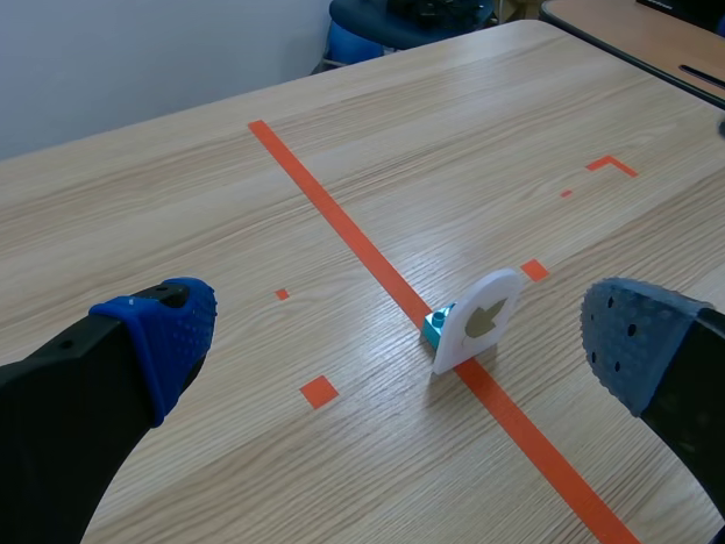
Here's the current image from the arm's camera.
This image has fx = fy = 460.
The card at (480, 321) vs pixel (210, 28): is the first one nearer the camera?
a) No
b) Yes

b

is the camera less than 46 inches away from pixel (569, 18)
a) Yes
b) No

a

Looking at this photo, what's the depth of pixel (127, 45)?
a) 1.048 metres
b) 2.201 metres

a

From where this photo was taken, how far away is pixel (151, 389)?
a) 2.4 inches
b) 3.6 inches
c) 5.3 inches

b

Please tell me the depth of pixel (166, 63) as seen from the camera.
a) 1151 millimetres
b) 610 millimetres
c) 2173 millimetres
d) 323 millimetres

a

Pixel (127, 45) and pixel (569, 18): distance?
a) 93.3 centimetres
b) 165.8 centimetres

a

